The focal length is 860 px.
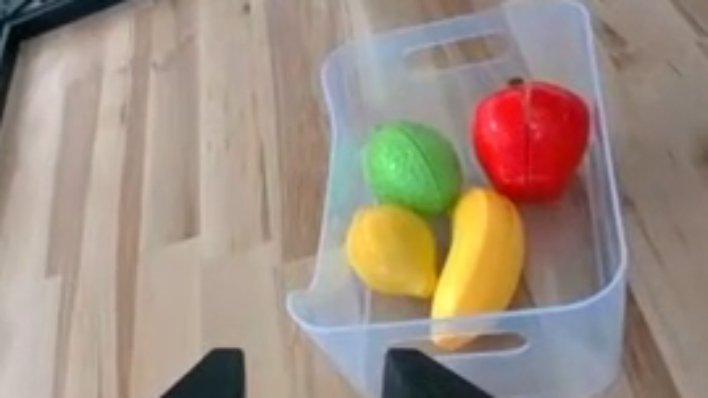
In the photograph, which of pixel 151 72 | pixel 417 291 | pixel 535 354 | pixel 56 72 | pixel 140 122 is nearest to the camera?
pixel 535 354

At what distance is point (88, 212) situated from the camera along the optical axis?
584mm

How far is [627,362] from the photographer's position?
39.0 centimetres

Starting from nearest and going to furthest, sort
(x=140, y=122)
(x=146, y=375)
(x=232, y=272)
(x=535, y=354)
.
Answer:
1. (x=535, y=354)
2. (x=146, y=375)
3. (x=232, y=272)
4. (x=140, y=122)

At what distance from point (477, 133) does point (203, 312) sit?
0.185 metres

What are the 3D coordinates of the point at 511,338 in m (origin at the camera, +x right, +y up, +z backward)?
(0.066, -0.060, -0.373)

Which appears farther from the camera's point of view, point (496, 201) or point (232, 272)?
point (232, 272)

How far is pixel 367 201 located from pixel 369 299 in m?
0.056

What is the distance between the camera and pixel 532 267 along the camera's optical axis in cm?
44.0

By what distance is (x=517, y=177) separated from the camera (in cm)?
42.0

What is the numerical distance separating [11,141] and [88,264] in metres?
0.194

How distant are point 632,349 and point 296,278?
18.2 cm

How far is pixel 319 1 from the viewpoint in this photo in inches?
26.55

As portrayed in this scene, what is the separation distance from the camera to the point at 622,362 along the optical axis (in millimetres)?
391

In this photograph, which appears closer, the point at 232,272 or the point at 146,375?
the point at 146,375

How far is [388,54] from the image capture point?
49.0 centimetres

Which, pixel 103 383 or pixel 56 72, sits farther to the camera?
pixel 56 72

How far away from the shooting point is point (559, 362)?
0.365 meters

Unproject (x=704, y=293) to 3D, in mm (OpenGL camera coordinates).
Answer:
(156, -43, -403)

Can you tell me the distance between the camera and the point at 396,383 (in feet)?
0.324

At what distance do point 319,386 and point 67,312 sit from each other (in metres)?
0.191

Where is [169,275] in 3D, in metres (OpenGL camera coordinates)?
(-0.114, -0.047, -0.516)

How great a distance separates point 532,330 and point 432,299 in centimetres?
7.8
